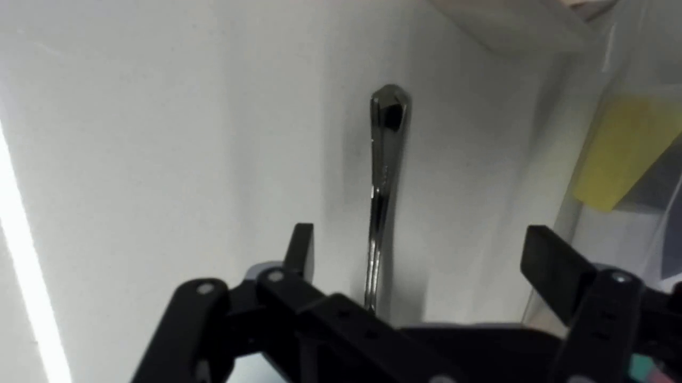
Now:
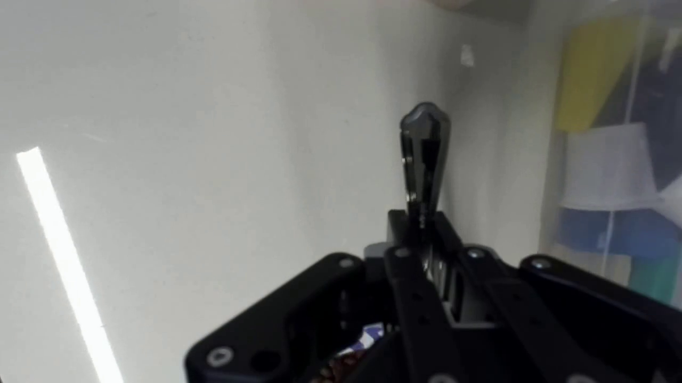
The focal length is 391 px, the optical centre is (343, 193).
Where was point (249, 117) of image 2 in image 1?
[246, 137]
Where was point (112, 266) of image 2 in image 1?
[57, 282]
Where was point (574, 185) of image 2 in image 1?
hidden
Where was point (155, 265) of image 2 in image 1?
[111, 286]
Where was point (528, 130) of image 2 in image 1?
[542, 191]
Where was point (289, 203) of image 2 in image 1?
[276, 236]
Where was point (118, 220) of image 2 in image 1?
[70, 232]
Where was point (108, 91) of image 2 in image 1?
[76, 80]
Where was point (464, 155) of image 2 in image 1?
[472, 208]
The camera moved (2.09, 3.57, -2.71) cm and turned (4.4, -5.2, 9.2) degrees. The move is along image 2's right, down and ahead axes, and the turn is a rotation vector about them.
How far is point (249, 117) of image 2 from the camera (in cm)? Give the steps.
Same point in image 1: (246, 137)
Lens distortion: small
Corrected for the turn = (246, 137) rotated by (-4.4, 5.2, -9.2) degrees = (278, 181)
Disparity in y = 181 - 117 = 64 px
Pixels from centre = 181 - 193 = -12 px
Depth = (focal length * move down - pixels from centre * move ahead) / disparity = (391 * 3.57 - (-12) * (-2.71)) / 64 = (1395.87 - 32.52) / 64 = 1363.35 / 64 = 21.3 cm
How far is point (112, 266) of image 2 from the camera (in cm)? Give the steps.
Same point in image 1: (57, 282)
Lens distortion: small
Corrected for the turn = (57, 282) rotated by (-4.4, 5.2, -9.2) degrees = (121, 349)
Disparity in y = 349 - 266 = 83 px
Pixels from centre = 349 - 193 = 156 px
Depth = (focal length * move down - pixels from centre * move ahead) / disparity = (391 * 3.57 - 156 * (-2.71)) / 83 = (1395.87 - (-422.76)) / 83 = 1818.63 / 83 = 21.9 cm
